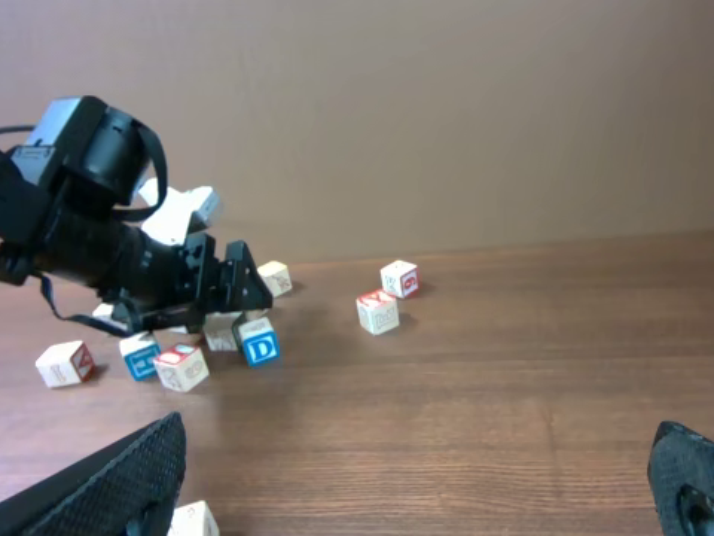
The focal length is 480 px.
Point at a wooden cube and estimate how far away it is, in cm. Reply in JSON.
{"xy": [179, 364], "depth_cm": 41.3}
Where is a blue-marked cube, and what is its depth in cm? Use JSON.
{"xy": [140, 349], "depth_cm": 43.9}
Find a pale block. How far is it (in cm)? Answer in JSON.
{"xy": [378, 310], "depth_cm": 46.4}
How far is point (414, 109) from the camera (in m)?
0.560
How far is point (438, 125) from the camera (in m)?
0.566
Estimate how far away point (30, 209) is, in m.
0.298
